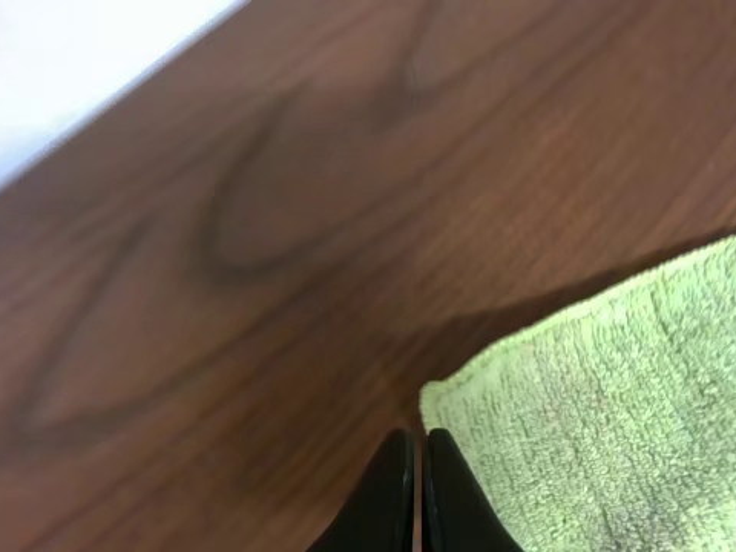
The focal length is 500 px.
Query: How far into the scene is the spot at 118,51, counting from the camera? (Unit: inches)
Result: Close to 10.5 inches.
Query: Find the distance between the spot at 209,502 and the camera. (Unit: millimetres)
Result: Roughly 174 millimetres.
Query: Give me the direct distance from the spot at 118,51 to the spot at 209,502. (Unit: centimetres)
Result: It's about 22.5 centimetres.
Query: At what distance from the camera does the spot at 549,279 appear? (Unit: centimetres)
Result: The spot at 549,279 sits about 18.1 centimetres away.
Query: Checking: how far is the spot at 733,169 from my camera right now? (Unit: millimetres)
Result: 183 millimetres from the camera.
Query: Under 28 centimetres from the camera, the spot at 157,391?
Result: Yes
